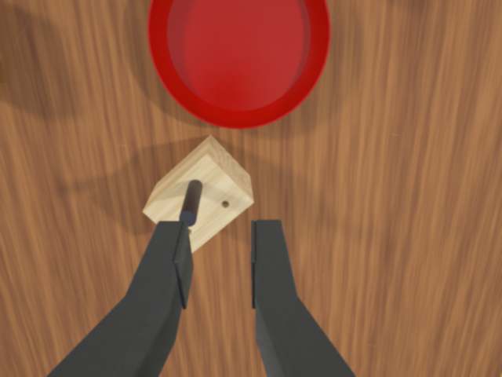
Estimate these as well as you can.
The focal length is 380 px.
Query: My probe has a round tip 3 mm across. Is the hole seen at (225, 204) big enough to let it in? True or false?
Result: true
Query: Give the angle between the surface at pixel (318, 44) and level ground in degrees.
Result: 55
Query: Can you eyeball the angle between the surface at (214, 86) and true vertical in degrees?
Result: 90
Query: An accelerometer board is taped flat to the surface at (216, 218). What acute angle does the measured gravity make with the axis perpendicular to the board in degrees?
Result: 0
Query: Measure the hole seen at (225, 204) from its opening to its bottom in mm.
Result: 7
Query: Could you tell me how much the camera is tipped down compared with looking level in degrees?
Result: 68
